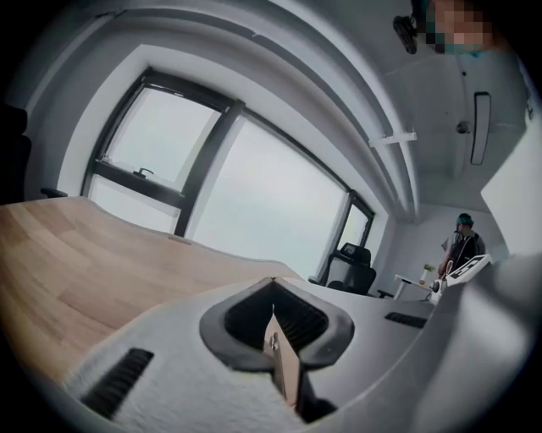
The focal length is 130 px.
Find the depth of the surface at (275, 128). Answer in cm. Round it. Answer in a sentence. In camera coordinates, the surface at (275, 128) has a depth of 101 cm.
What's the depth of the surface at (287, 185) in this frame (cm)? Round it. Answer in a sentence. In camera coordinates, the surface at (287, 185) has a depth of 123 cm.
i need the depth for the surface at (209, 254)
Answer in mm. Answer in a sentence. The surface at (209, 254) appears at a camera distance of 562 mm.
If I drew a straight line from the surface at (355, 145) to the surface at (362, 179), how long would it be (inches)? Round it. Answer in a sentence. The Euclidean distance from the surface at (355, 145) to the surface at (362, 179) measures 15 in.
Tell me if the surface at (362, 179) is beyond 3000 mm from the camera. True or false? false
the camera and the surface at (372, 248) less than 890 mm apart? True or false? false
